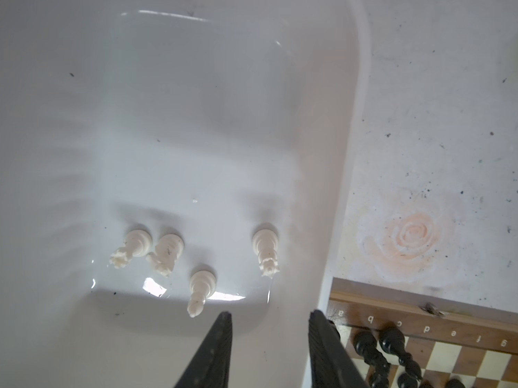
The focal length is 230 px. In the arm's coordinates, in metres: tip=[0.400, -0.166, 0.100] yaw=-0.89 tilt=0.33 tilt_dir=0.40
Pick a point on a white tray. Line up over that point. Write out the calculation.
White tray: pixel (343, 174)
Spot straight below the gripper: (260, 256)
Gap right in the picture ~ 0.036 m
Gap up in the picture ~ 0.057 m
Picture right, in the arm's axes = (cos(yaw), sin(yaw)) = (cos(-0.89), sin(-0.89)) = (0.629, -0.777)
Picture up, in the arm's axes = (-sin(yaw), cos(yaw)) = (0.777, 0.629)
Move = gap right * picture right + gap up * picture up = 0.036 * (0.629, -0.777) + 0.057 * (0.777, 0.629) = (0.067, 0.008) m
Goal = tip + move = (0.400, -0.166) + (0.067, 0.008) = (0.467, -0.158) m
Length of the move = sqrt(0.067**2 + 0.008**2) = 0.067 m
Lined up already (within 0.02 m)? 0.067 >= 0.02, so no
